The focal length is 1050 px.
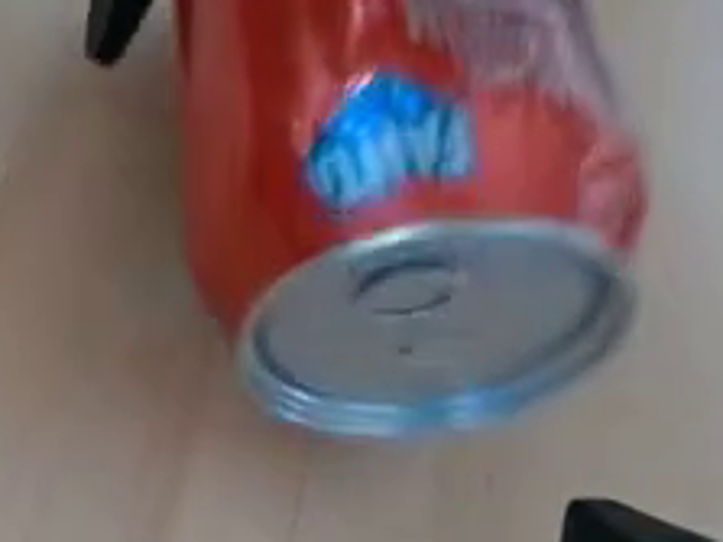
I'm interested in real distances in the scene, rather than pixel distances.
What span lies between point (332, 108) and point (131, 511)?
0.068 meters

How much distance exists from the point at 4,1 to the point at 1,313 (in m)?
0.072

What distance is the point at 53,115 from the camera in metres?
0.196

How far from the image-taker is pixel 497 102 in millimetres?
143

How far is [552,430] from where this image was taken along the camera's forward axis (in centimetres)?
22.0

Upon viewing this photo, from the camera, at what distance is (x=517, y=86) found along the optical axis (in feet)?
0.476

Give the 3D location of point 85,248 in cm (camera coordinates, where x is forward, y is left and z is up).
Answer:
(18.3, 4.8, 0.4)

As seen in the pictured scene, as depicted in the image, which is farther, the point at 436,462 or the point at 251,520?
the point at 436,462

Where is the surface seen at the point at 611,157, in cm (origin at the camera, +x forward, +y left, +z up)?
(14.9, -3.1, 1.4)

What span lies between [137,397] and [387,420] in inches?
1.60

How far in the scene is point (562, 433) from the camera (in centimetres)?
22.1

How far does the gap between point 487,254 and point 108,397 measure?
6.6 centimetres

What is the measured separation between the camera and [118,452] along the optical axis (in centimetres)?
16.4

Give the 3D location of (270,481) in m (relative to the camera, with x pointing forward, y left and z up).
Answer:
(0.177, 0.015, -0.035)

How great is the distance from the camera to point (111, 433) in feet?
0.543

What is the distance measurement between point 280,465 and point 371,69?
0.233 ft

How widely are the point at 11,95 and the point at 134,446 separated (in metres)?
0.072

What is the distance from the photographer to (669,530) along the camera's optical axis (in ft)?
0.336

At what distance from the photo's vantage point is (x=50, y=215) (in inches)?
7.18
